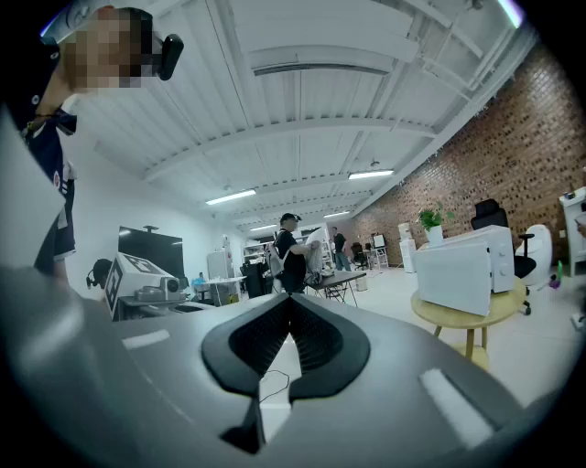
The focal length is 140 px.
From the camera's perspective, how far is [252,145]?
2082 mm

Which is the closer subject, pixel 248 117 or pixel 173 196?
pixel 248 117

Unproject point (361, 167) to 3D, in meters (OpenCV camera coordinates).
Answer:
(1.767, -1.652, 3.181)

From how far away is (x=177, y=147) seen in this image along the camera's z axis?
162.4 centimetres

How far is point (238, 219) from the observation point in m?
4.459

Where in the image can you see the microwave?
(465, 265)

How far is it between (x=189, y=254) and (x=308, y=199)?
3.809m

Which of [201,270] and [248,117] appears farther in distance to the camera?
[201,270]

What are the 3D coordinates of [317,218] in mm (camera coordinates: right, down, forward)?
(838, -433, 4678)

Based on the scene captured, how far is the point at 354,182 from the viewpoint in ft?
12.555

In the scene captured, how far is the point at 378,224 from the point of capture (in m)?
4.576

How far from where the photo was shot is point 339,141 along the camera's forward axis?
225.2cm

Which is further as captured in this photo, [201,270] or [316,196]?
[316,196]

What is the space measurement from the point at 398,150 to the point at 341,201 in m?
2.404

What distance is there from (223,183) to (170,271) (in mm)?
2162

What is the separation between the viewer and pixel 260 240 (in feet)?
14.628

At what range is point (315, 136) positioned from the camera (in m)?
2.098

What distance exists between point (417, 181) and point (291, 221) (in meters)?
3.387
